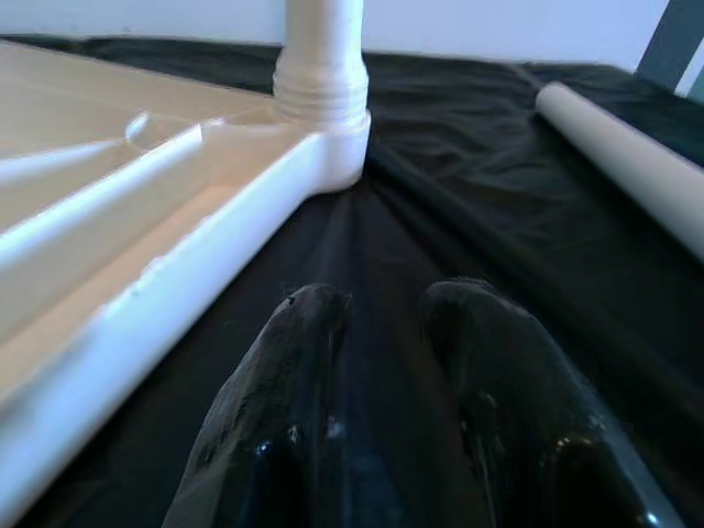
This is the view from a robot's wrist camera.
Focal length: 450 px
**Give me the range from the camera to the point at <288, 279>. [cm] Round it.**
18 centimeters

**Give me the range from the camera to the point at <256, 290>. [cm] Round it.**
17 centimeters

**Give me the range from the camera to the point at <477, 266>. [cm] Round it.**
20 centimeters

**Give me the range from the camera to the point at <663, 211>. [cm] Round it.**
22 centimeters

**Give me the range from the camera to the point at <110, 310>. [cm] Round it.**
11 centimeters

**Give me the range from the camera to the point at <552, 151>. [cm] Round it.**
31 centimeters

